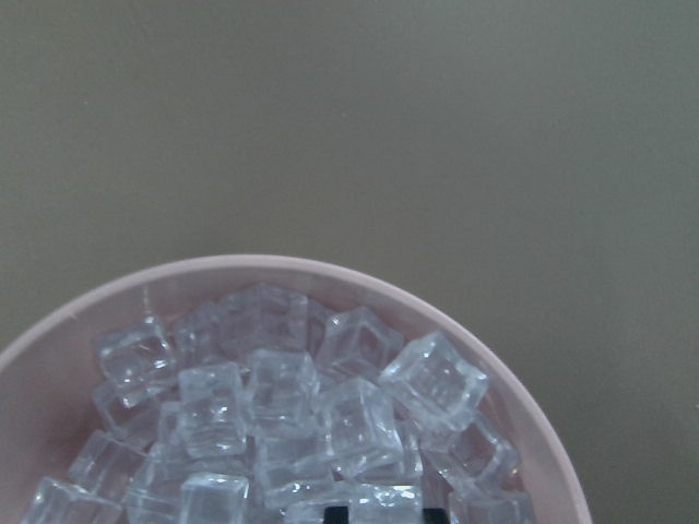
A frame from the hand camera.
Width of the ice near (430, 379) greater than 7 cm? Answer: No
